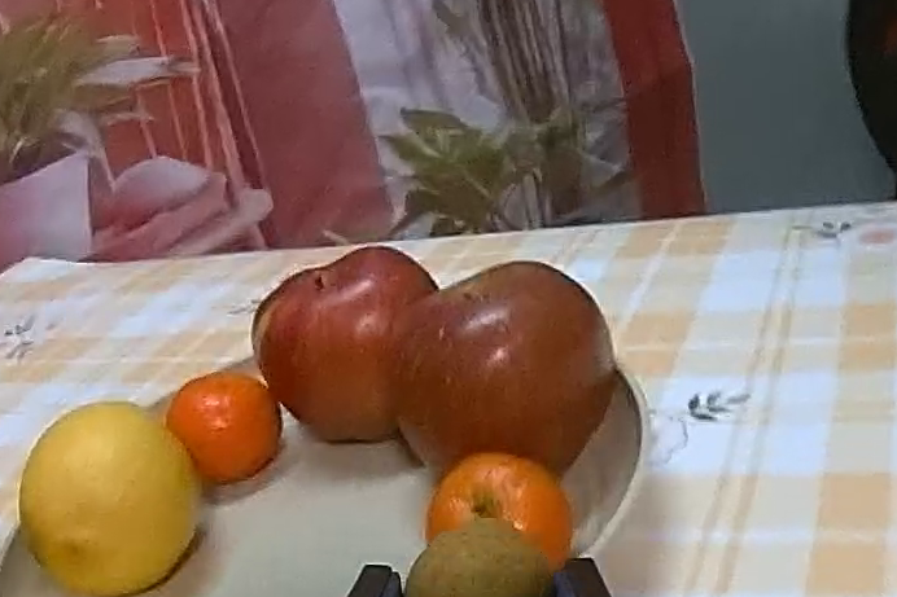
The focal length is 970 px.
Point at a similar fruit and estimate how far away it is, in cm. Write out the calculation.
Position in the image: (511, 491)
Endpoints: (436, 489), (571, 521)
Size in the image = sqrt((571 - 436)**2 + (521 - 489)**2) = 139 px
Actual size ~ 3.4 cm
Depth = focal length * actual size / size in the image = 970 * 3.4 / 139 = 23.7 cm
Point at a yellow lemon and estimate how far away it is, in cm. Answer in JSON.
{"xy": [108, 491], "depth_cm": 24.9}
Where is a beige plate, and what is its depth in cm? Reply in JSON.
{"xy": [280, 543], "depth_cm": 28.1}
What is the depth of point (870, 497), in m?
0.238
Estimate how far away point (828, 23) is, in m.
1.422
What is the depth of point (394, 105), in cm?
87.8
